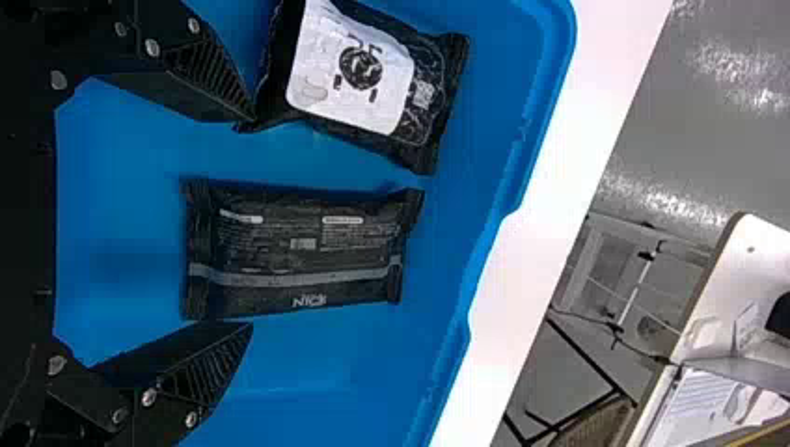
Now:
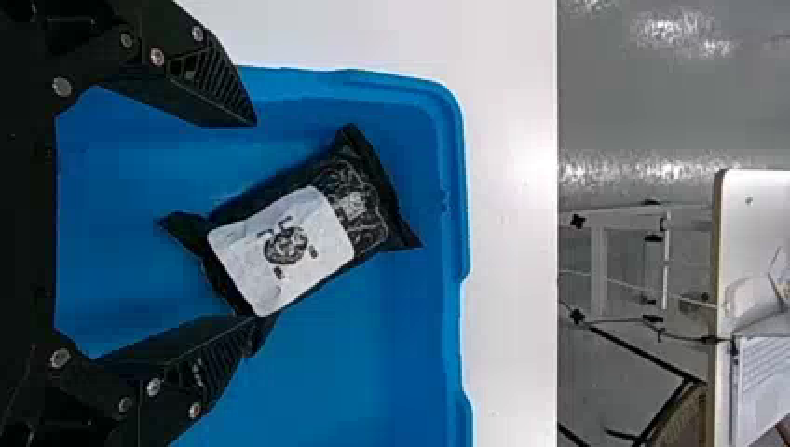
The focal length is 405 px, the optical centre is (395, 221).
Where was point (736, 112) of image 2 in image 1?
[761, 168]
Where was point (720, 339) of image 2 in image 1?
[670, 363]
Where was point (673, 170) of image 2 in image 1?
[680, 203]
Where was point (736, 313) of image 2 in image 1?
[694, 345]
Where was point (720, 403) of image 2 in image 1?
[644, 417]
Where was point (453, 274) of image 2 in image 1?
[502, 205]
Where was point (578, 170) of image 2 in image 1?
hidden
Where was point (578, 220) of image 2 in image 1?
hidden
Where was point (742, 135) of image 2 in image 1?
[756, 191]
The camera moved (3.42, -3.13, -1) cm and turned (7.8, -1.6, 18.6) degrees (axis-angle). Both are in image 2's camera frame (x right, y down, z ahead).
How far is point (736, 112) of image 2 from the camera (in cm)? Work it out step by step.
In image 1: (761, 168)
Lens distortion: small
Corrected for the turn = (761, 168) rotated by (-7.8, 1.6, -18.6) degrees = (744, 107)
Disparity in x = 744 - 736 = 8 px, too small to triangulate
Estimated depth ~ 237.2 cm
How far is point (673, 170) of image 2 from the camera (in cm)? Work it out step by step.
In image 1: (680, 203)
Lens distortion: small
Corrected for the turn = (680, 203) rotated by (-7.8, 1.6, -18.6) degrees = (681, 165)
Disparity in x = 681 - 673 = 8 px, too small to triangulate
Estimated depth ~ 205.8 cm
